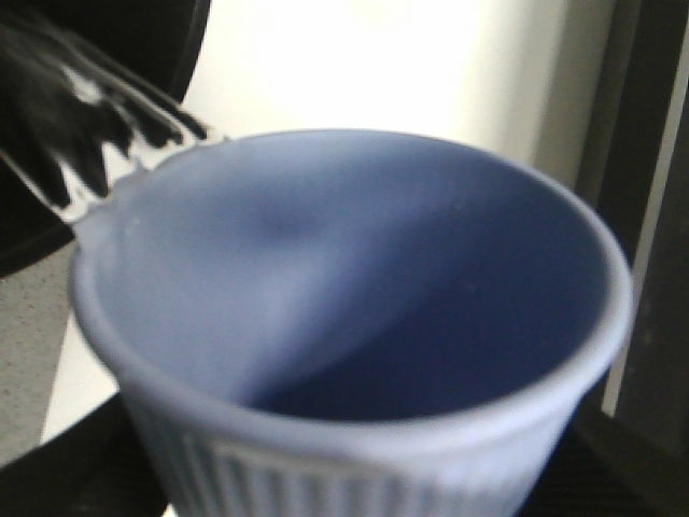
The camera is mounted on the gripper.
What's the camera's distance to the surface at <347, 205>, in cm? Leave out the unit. 12.1
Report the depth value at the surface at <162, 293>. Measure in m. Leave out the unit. 0.098
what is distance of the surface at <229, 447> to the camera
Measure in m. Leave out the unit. 0.060
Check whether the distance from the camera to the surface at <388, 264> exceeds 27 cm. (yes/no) No
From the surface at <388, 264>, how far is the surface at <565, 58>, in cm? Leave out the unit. 25.5
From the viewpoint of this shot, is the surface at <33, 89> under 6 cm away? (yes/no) No
